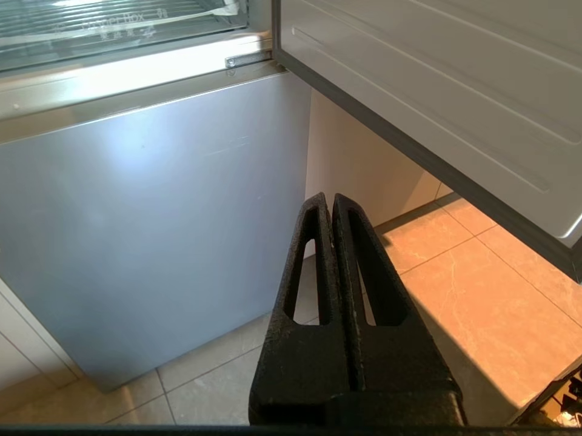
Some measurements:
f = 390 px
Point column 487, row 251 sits 143.3 cm from the camera.
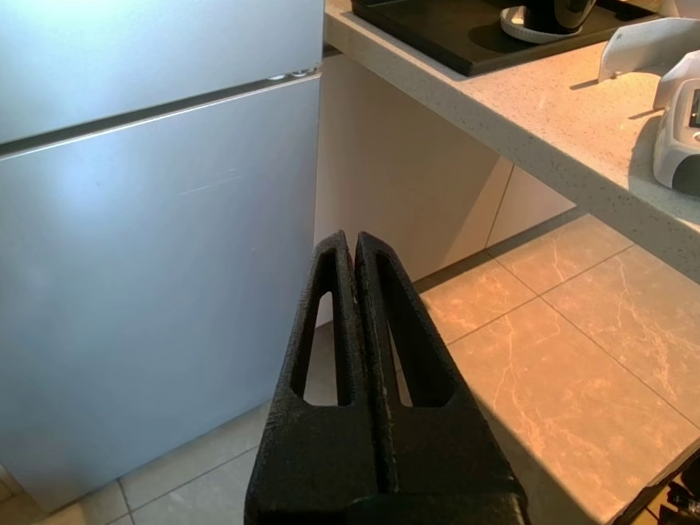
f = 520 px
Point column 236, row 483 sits 108.0 cm from the camera.
